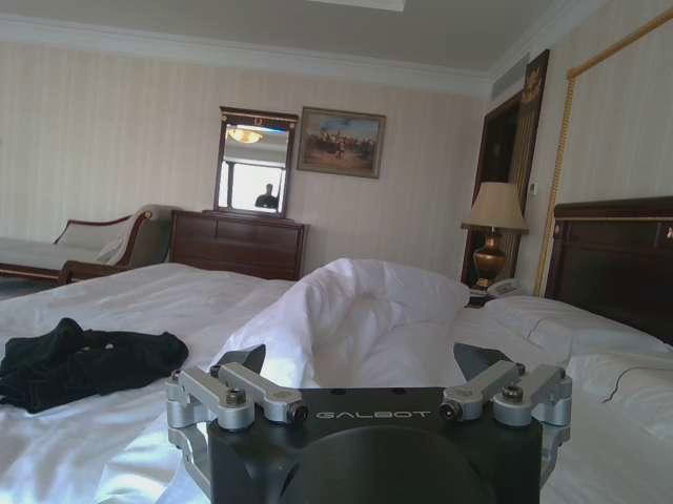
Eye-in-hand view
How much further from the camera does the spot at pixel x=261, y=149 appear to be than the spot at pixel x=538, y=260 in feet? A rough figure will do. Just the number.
5
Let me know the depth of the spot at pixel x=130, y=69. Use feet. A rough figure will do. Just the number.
13
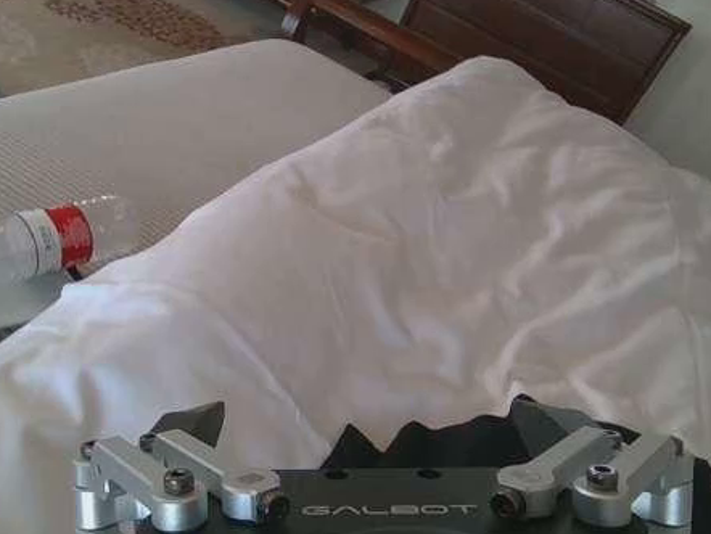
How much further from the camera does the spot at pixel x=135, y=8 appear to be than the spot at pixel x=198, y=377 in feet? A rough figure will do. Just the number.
8
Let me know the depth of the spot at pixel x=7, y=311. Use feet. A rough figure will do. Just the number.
2
